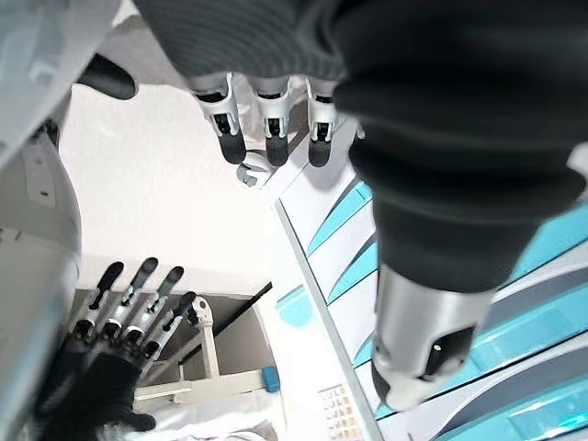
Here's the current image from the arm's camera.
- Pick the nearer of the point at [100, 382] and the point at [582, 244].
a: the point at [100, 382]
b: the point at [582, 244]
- a
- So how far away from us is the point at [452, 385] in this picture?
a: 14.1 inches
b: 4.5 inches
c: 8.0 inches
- a
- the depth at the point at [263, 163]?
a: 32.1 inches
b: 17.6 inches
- a
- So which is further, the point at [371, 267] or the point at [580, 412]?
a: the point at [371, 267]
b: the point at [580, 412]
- a
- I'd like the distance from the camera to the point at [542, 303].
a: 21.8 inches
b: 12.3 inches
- b
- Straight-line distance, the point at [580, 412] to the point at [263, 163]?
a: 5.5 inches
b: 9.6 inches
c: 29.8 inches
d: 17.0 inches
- c
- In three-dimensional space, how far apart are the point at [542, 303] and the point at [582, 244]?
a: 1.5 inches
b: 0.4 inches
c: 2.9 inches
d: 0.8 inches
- c
